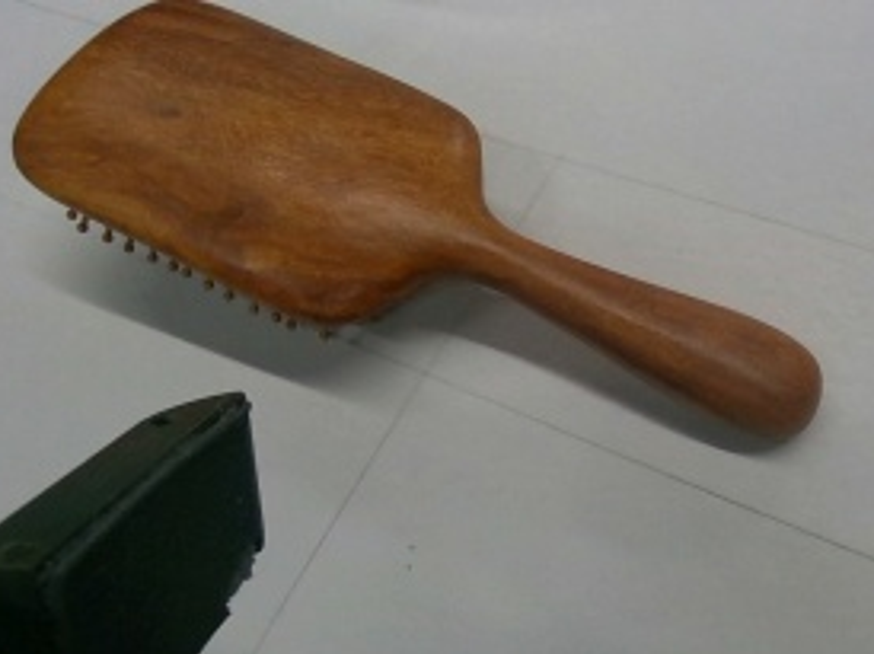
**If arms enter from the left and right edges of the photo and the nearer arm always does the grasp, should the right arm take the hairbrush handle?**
yes

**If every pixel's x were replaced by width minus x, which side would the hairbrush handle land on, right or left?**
left

